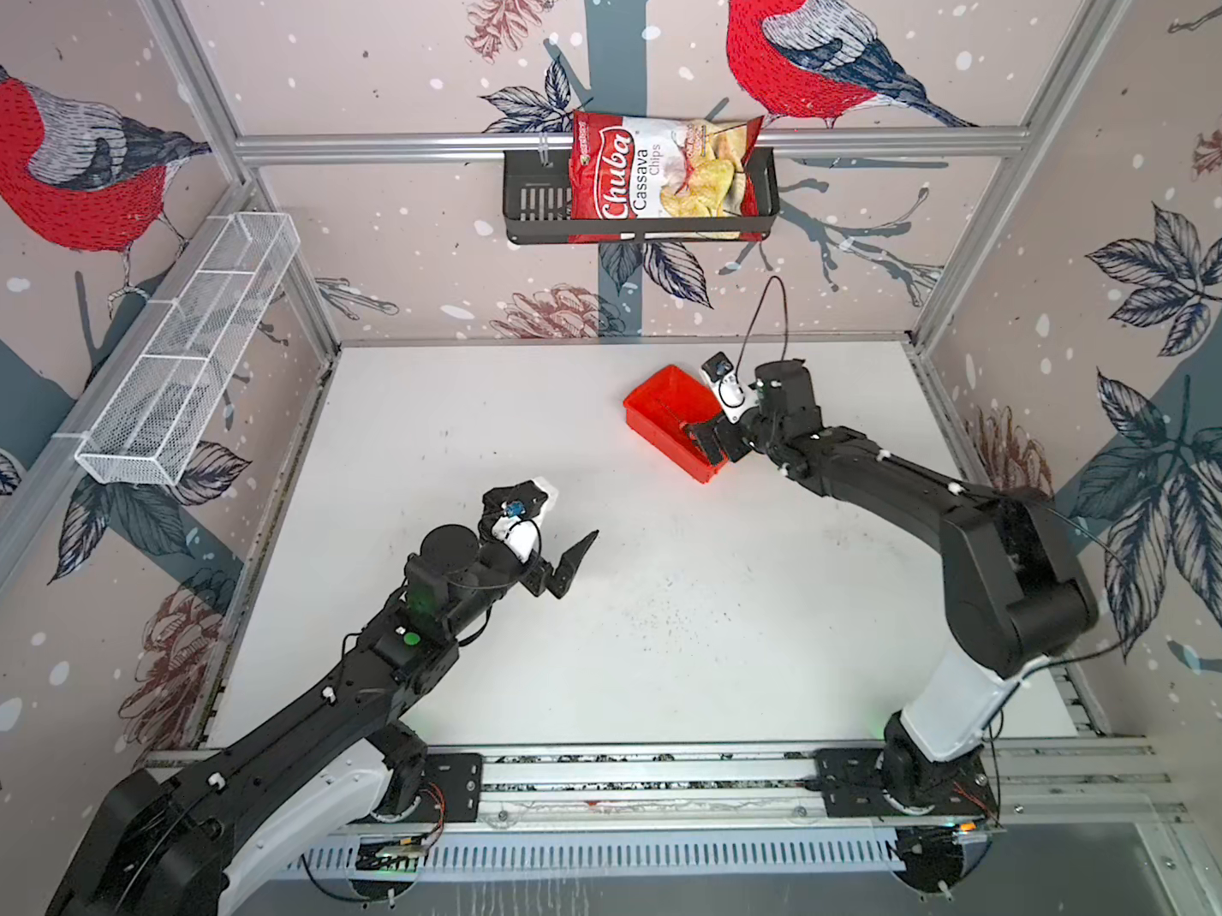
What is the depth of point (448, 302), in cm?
121.4
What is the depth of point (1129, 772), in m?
0.769
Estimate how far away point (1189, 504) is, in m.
0.712
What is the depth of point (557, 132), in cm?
96.4
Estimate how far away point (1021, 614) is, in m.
0.483
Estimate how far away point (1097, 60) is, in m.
0.840
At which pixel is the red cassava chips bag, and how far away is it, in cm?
(625, 166), 89.0 cm
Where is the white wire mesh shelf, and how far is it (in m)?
(147, 434), 0.706 m
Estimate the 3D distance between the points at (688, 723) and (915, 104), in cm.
94.4
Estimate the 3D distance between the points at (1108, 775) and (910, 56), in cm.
96.7
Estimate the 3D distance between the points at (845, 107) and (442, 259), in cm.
70.8
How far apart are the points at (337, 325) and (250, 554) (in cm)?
46.5
